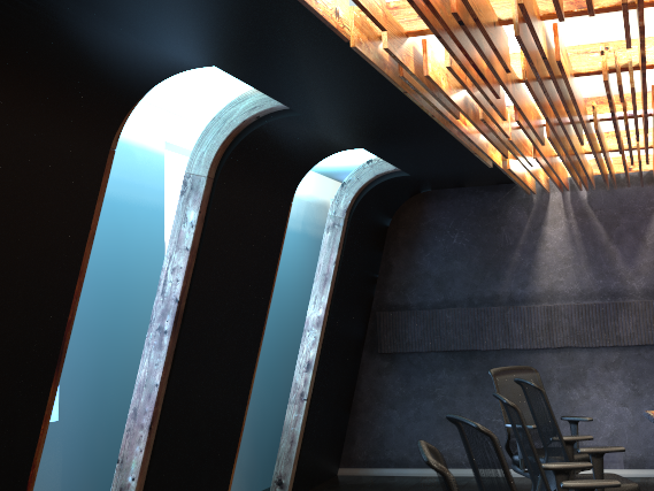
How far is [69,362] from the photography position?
7.39 meters

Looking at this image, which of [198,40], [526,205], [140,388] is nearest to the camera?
[198,40]

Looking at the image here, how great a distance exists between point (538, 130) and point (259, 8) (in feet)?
11.3

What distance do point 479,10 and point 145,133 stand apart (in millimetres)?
4796

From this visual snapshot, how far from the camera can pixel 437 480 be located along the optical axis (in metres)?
11.0

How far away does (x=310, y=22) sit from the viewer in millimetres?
4714

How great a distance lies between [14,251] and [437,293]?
700 cm

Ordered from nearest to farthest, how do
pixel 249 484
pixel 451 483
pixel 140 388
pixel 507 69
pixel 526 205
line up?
pixel 451 483
pixel 507 69
pixel 140 388
pixel 249 484
pixel 526 205

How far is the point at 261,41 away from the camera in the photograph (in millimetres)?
5011

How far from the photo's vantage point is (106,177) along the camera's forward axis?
570cm

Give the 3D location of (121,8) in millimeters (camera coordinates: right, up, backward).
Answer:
(-921, 1051, -4396)

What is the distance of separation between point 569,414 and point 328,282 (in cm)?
299

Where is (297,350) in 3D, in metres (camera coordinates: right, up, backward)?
(-0.35, -1.19, -12.06)

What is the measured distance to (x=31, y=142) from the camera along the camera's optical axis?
4.92 metres

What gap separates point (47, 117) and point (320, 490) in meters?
6.60

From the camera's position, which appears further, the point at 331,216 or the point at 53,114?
the point at 331,216

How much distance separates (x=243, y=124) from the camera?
691 cm

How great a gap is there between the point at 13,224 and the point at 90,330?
111 inches

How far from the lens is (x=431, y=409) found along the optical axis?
37.3 ft

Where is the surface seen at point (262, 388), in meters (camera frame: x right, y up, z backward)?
(-0.68, -1.47, -10.95)

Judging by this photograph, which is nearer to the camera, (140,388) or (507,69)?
(507,69)

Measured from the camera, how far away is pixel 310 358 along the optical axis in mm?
10090
